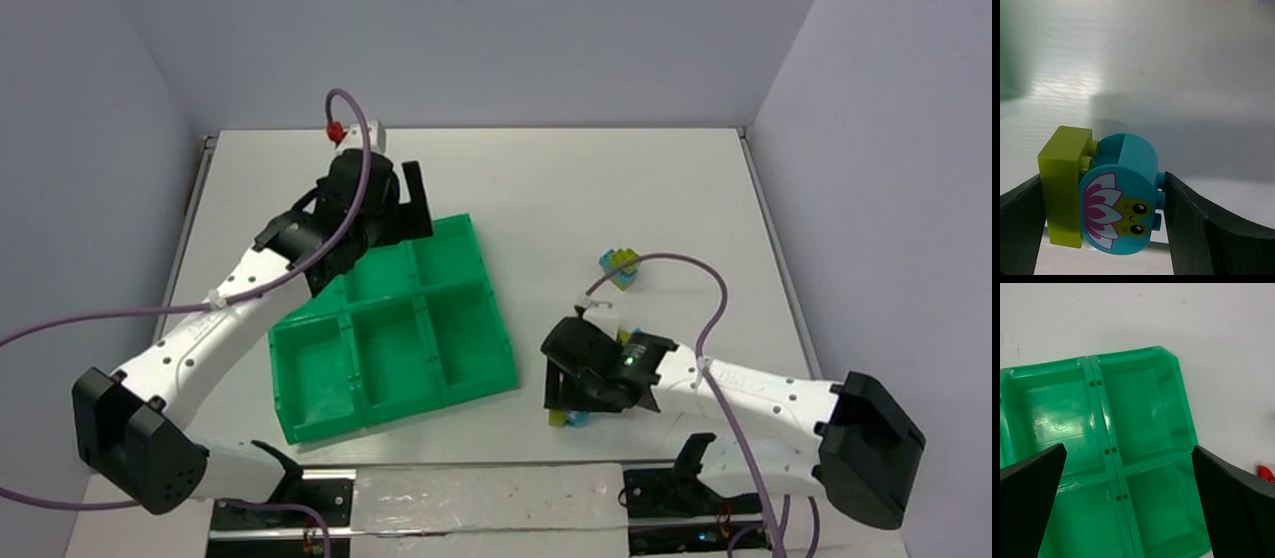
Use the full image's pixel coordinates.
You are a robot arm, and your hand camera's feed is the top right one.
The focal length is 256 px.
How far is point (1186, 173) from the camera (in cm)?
17.7
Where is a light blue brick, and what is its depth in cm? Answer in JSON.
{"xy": [1126, 168], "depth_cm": 11.7}
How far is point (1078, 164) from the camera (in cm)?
12.2
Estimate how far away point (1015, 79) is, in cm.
17.1
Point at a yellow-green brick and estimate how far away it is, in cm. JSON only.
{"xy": [1063, 181], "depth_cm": 12.6}
